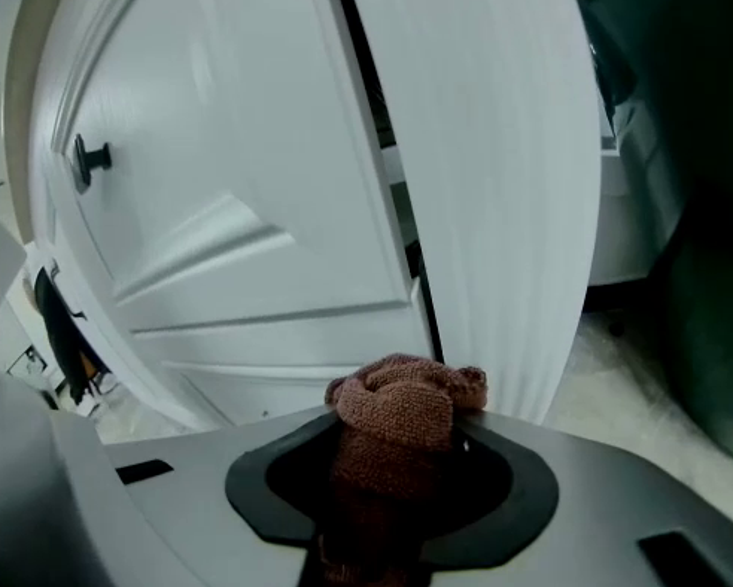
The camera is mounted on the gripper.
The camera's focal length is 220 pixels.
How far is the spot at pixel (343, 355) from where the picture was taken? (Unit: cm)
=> The depth is 9.0cm.
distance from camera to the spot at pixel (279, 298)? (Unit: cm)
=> Maybe 8.2cm.
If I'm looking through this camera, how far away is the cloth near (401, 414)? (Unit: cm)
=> 7.2cm from the camera.
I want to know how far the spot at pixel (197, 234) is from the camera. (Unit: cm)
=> 7.8cm.
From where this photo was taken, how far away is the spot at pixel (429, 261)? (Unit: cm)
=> Roughly 5.9cm from the viewpoint.
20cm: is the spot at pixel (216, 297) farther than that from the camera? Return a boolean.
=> False
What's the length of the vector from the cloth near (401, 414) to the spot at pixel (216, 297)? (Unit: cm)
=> 9.2cm or so.
